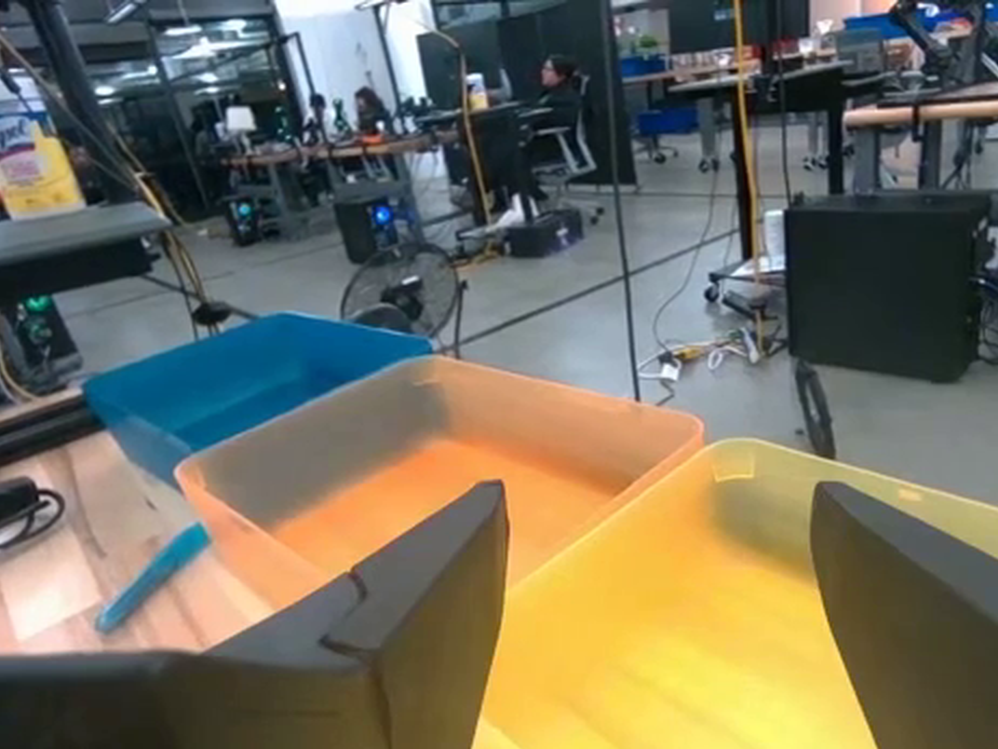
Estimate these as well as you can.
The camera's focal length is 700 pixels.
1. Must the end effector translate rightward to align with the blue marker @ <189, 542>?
No.
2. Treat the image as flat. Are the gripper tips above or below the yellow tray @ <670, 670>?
Above.
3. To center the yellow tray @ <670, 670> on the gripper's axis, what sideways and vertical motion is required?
Right by 0.8 in / down by 6.3 in.
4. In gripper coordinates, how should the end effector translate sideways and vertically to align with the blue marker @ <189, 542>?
Left by 10.6 in / down by 7.3 in.
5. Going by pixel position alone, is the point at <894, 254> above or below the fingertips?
Above.
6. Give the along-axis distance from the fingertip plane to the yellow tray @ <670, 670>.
5.6 in.
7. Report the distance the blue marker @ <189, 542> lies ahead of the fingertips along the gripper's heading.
11.0 in.
